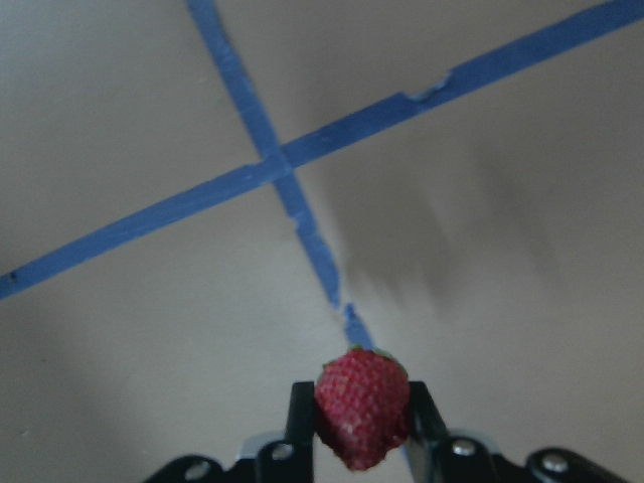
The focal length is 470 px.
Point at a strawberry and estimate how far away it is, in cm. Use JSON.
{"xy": [363, 386], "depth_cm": 13.4}
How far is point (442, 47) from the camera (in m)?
0.16
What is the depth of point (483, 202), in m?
0.17
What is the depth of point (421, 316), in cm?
18.8
